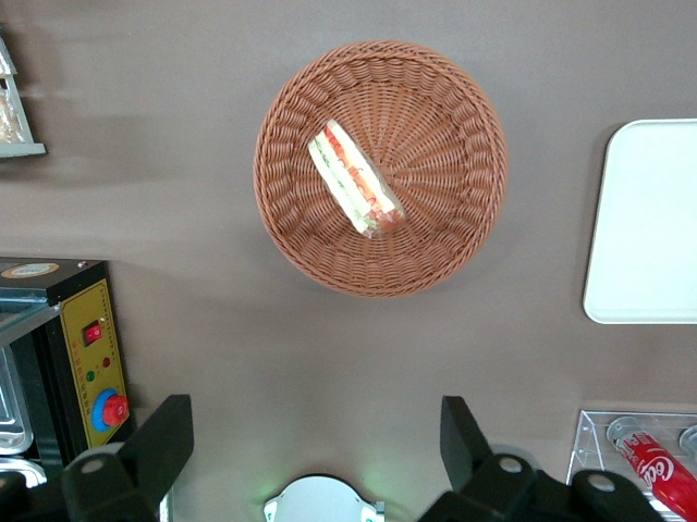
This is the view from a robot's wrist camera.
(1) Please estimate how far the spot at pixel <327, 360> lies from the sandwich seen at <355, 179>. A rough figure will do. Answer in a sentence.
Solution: The sandwich seen at <355, 179> lies at a distance from the spot at pixel <327, 360> of about 295 millimeters.
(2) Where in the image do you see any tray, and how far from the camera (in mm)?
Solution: <647, 216>, 537 millimeters
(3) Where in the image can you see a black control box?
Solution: <93, 370>
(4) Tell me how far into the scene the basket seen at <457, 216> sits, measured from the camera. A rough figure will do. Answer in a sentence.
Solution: In camera coordinates, the basket seen at <457, 216> has a depth of 534 millimeters.
